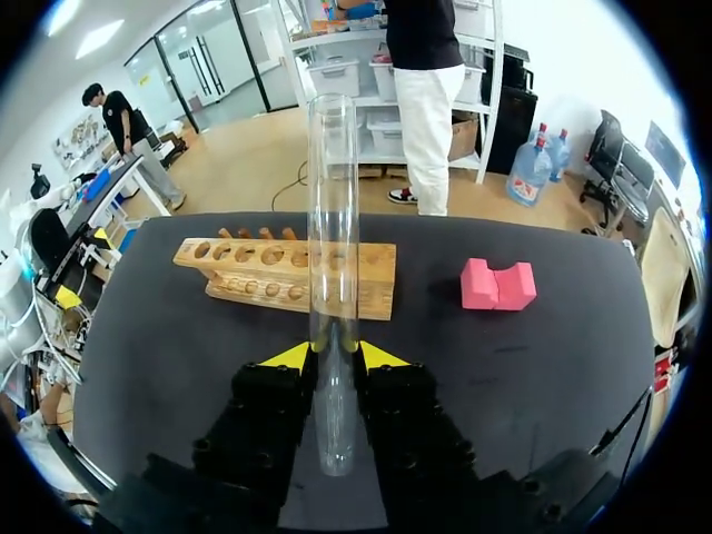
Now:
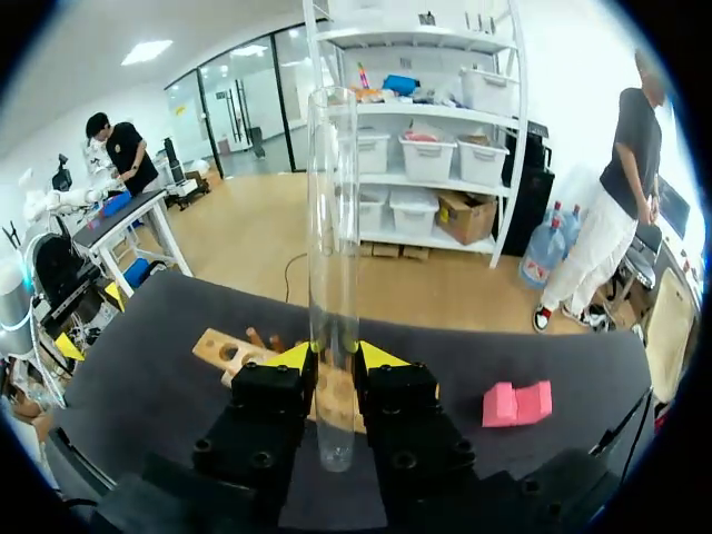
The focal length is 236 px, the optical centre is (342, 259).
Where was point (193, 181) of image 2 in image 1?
[169, 143]
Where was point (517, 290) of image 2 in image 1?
[506, 206]
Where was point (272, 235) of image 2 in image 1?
[254, 174]
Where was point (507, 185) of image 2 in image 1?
[487, 103]
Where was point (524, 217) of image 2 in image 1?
[507, 136]
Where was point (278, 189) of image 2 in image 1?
[255, 132]
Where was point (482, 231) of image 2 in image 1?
[465, 148]
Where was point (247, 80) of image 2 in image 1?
[208, 35]
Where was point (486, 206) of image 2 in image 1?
[467, 123]
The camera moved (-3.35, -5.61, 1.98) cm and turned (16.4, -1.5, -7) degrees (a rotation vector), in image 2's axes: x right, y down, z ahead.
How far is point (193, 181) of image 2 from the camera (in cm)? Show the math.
Same point in image 1: (169, 143)
Lens distortion: too large to triangulate
Estimated depth ≈ 291.4 cm
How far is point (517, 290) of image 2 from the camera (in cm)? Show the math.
Same point in image 1: (506, 206)
Lens distortion: too large to triangulate
Estimated depth ≈ 122.7 cm
